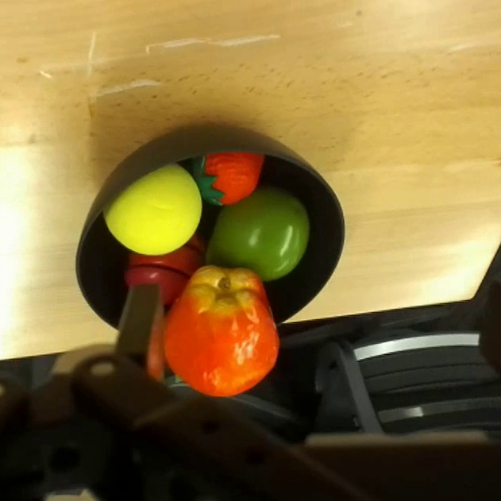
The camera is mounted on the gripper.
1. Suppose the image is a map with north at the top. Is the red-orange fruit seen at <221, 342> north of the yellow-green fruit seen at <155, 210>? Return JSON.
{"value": "no"}
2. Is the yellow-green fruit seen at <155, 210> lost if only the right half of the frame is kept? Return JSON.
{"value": "yes"}
